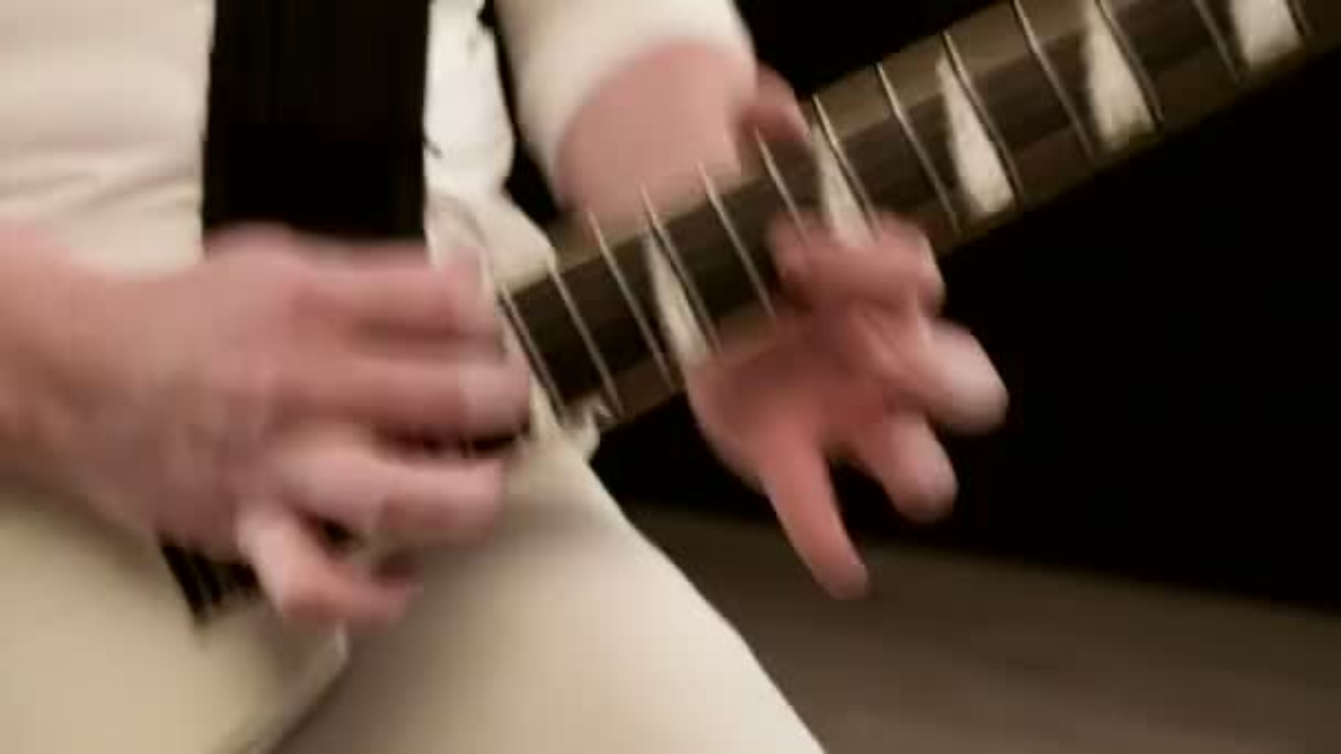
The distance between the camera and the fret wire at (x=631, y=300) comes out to 98.1 cm.
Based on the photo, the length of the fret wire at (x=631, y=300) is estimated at 5.4 cm.
